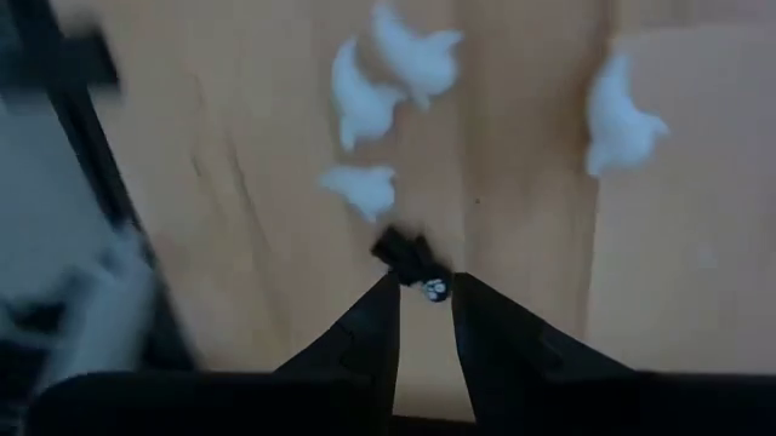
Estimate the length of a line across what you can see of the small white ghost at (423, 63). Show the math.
Physical size ≈ 2.7 cm
Edge pixels: (377, 45), (457, 77)
Apparent size = √((457 - 377)² + (77 - 45)²) = 86 px
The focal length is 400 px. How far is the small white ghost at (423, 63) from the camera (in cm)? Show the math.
Depth = focal length · physical size / apparent size = 400 · 2.7 / 86 = 12.6 cm
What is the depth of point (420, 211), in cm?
14.1
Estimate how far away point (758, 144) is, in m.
0.110
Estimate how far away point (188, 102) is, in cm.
14.4
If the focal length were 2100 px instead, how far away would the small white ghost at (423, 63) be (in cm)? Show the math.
Depth = focal length · physical size / apparent size = 2100 · 2.7 / 86 = 65.9 cm
